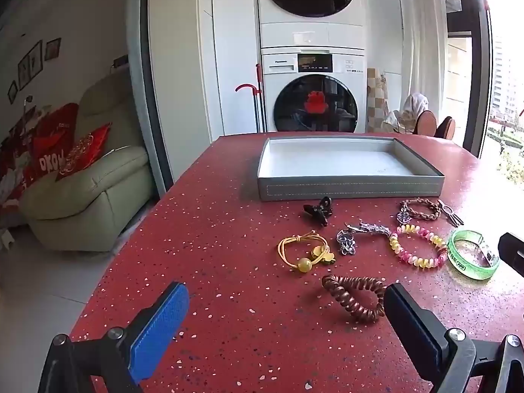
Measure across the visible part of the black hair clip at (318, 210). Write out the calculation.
Actual size: about 3.1 cm
Edge pixels: (313, 217), (329, 198)
Apparent size = sqrt((329 - 313)^2 + (217 - 198)^2) = 25 px
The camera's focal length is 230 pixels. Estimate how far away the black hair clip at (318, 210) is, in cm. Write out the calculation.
Depth = focal length * actual size / apparent size = 230 * 3.1 / 25 = 28.5 cm
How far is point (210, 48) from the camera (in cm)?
97.6
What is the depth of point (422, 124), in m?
0.868
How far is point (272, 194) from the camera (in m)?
0.323
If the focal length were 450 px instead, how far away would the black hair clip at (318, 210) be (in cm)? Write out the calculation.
Depth = focal length * actual size / apparent size = 450 * 3.1 / 25 = 55.8 cm
